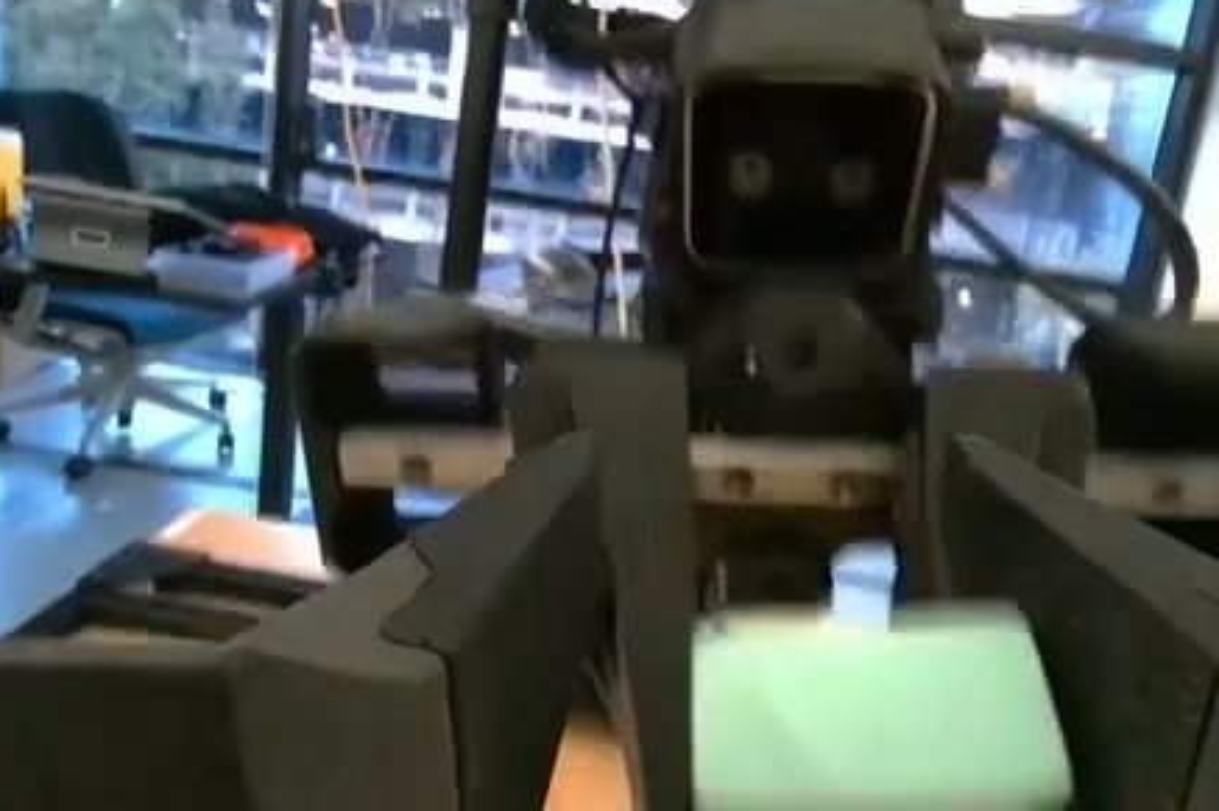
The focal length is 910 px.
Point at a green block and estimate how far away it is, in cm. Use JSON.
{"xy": [958, 725], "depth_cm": 7.1}
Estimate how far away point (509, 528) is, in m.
0.078
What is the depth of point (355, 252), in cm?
224.8
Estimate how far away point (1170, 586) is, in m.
0.067
